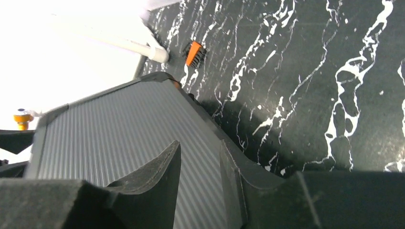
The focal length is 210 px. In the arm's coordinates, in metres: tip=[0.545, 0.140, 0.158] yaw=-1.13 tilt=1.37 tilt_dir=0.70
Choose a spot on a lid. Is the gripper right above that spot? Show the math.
Lid: pixel (109, 133)
Spot straight below the gripper: (297, 160)
Gap right in the picture ≈ -0.156 m
Gap up in the picture ≈ 0.040 m
Picture right, in the arm's axes = (cos(yaw), sin(yaw)) = (cos(-1.13), sin(-1.13)) = (0.427, -0.904)
Picture up, in the arm's axes = (-sin(yaw), cos(yaw)) = (0.904, 0.427)
Move = gap right · picture right + gap up · picture up = -0.156 · (0.427, -0.904) + 0.040 · (0.904, 0.427) = (-0.030, 0.158) m
New position = tip + move = (0.545, 0.140) + (-0.030, 0.158) = (0.515, 0.298) m
Length of the move = √((-0.030)² + 0.158²) = 0.161 m
Lined up (within 0.02 m)? 0.161 ≥ 0.02, so no
